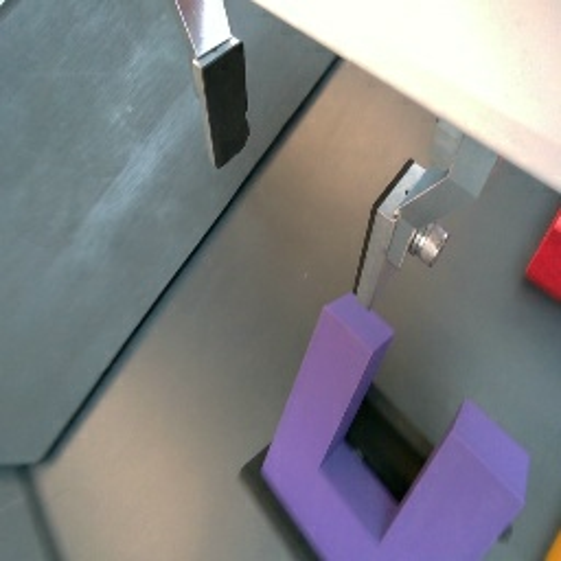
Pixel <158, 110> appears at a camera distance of 0.30 metres.
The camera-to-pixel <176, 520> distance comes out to 0.25 metres.
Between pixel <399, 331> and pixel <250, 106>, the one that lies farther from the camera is pixel <250, 106>.
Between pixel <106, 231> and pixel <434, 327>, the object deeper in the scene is pixel <106, 231>.
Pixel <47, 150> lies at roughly 0.28 metres from the camera.
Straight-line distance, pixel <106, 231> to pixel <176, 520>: 0.19 metres.
